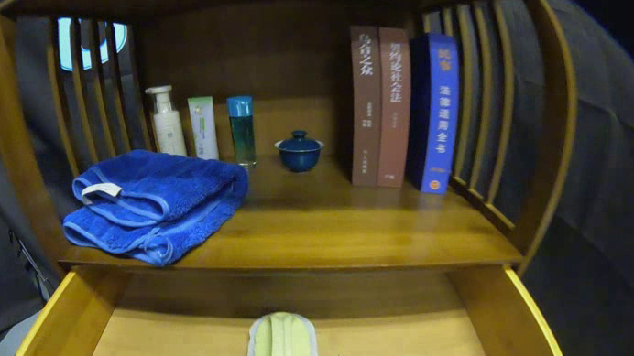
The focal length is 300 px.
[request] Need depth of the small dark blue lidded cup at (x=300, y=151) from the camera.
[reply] The estimated depth of the small dark blue lidded cup at (x=300, y=151) from the camera is 44.1 centimeters.
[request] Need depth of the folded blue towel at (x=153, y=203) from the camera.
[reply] The estimated depth of the folded blue towel at (x=153, y=203) from the camera is 26.5 centimeters.
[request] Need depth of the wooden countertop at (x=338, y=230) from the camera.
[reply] The estimated depth of the wooden countertop at (x=338, y=230) from the camera is 31.0 centimeters.
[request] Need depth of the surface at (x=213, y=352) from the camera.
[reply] The estimated depth of the surface at (x=213, y=352) from the camera is 25.9 centimeters.
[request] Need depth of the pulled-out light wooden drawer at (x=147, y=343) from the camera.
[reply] The estimated depth of the pulled-out light wooden drawer at (x=147, y=343) from the camera is 25.6 centimeters.
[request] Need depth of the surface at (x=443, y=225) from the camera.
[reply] The estimated depth of the surface at (x=443, y=225) from the camera is 32.8 centimeters.
